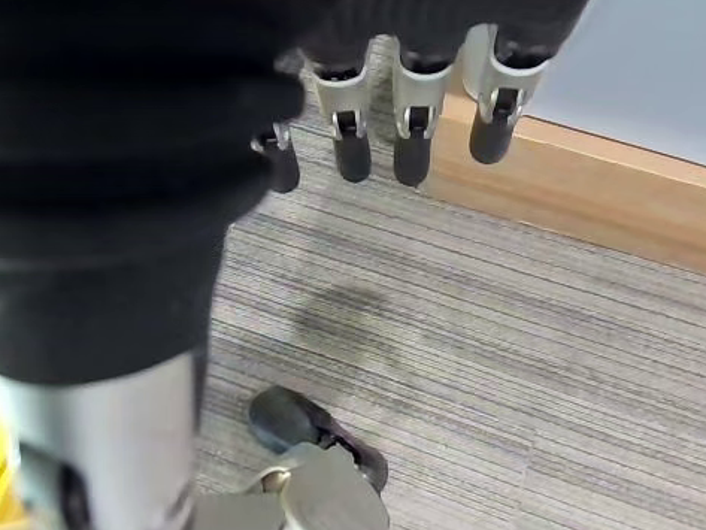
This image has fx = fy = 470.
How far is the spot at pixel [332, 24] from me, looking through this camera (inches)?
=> 3
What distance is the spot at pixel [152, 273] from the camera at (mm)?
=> 60
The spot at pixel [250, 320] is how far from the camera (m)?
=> 0.62
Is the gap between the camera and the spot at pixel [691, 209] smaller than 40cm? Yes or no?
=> no
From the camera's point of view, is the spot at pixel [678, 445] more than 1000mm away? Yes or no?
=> no
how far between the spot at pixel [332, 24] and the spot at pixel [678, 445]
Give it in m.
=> 0.65
